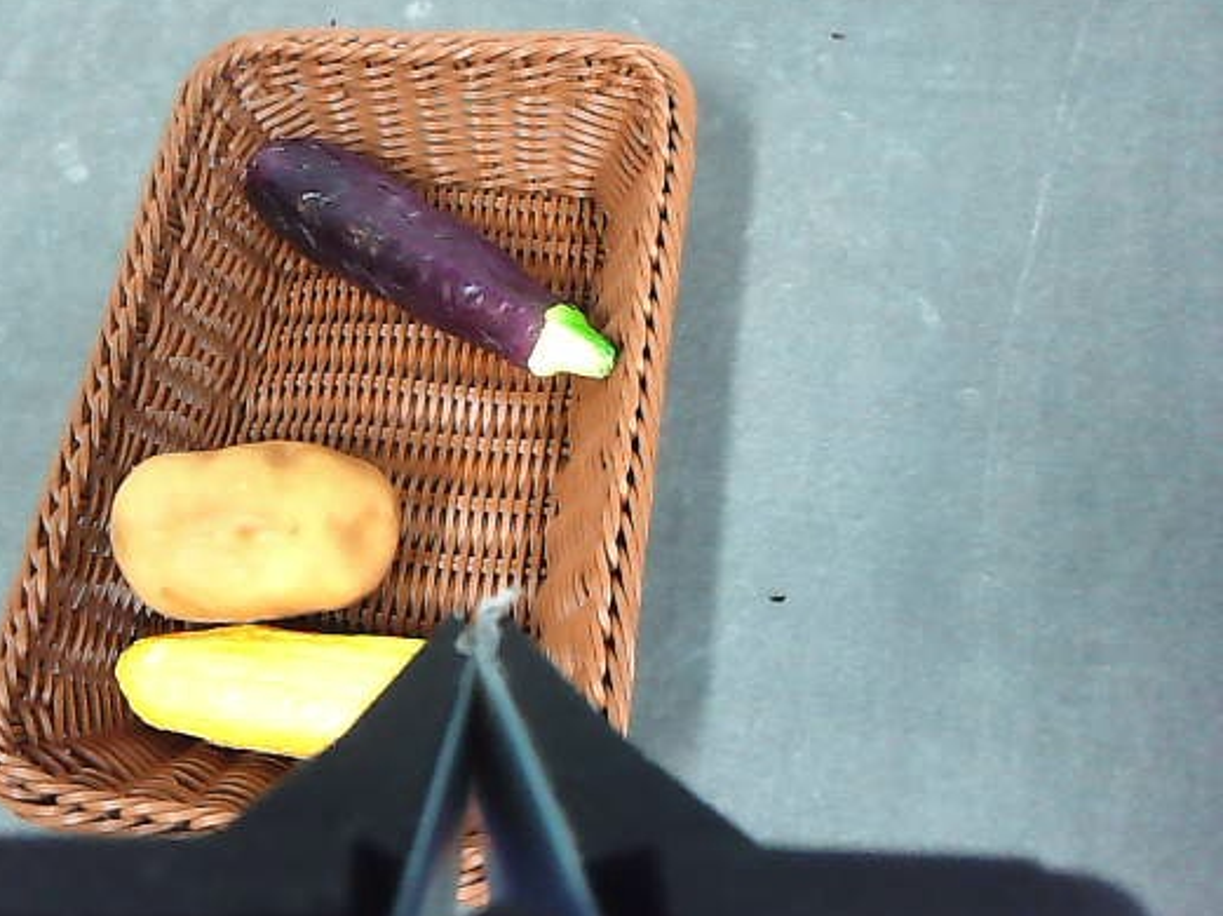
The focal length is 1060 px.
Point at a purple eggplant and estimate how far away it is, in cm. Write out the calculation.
Pixel: (327, 200)
Opposite edges: (405, 307), (459, 219)
Size in the image = sqrt((459 - 405)^2 + (307 - 219)^2) = 103 px
Real size ≈ 3.7 cm
Depth = focal length * real size / size in the image = 1060 * 3.7 / 103 = 38.1 cm
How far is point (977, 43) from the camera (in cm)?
43.4
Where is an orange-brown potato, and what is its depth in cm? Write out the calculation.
Pixel: (271, 529)
Opposite edges: (113, 540), (397, 522)
Size in the image = sqrt((397 - 113)^2 + (540 - 522)^2) = 285 px
Real size ≈ 8.8 cm
Depth = focal length * real size / size in the image = 1060 * 8.8 / 285 = 32.7 cm
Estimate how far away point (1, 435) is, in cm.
42.5
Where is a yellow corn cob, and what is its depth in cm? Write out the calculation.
Pixel: (266, 689)
Opposite edges: (260, 750), (271, 628)
Size in the image = sqrt((271 - 260)^2 + (750 - 628)^2) = 122 px
Real size ≈ 3.6 cm
Depth = focal length * real size / size in the image = 1060 * 3.6 / 122 = 31.3 cm
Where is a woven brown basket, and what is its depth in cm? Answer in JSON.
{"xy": [552, 137], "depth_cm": 40.7}
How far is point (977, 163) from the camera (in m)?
0.41
